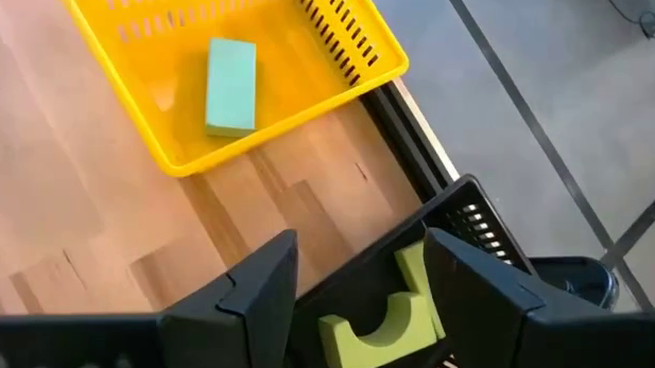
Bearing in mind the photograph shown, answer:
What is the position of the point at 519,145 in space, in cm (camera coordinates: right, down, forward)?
(83.6, -16.6, 148.2)

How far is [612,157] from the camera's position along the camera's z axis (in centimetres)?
169.0

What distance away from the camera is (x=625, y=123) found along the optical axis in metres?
1.797

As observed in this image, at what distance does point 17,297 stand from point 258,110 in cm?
16.2

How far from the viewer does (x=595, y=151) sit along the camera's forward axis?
1649 mm

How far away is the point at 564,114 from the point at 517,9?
585 mm

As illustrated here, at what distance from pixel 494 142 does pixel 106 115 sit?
4.892 feet

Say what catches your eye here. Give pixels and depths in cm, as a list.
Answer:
- teal-green bar (230, 85): 21.3 cm
- arched notch (374, 317): 22.4 cm
- black bin (465, 222): 22.6 cm

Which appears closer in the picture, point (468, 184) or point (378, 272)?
point (468, 184)

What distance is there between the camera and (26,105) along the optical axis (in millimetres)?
191

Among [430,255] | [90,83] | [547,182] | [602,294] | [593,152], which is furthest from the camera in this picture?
[593,152]

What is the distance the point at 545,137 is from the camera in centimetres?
155.1

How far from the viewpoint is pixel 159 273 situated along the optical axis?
0.192 meters

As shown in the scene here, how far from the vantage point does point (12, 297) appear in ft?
0.555

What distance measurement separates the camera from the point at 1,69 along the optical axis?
0.192 metres

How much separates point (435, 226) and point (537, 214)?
142.0 cm

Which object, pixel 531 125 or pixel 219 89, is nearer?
pixel 219 89

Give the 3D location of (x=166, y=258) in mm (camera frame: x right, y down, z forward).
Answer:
(-91, 42, 195)
